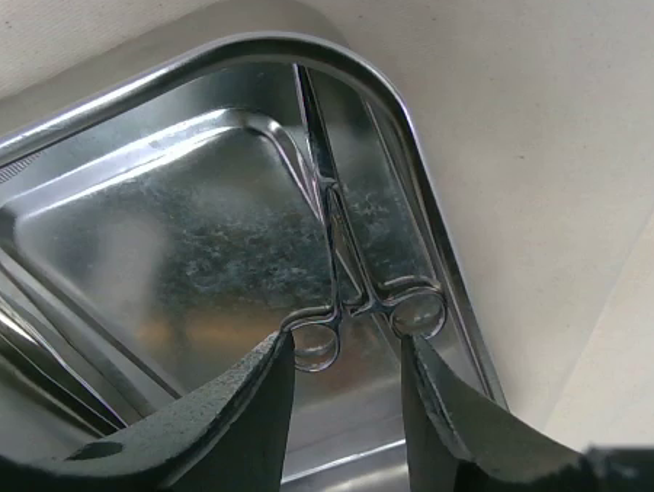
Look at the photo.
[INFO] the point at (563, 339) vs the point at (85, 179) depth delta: 7.6 cm.
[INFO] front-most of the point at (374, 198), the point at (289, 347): The point at (289, 347).
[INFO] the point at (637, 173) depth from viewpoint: 18.5 cm.
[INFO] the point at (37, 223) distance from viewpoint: 17.4 cm.
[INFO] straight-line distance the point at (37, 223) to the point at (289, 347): 8.8 cm.
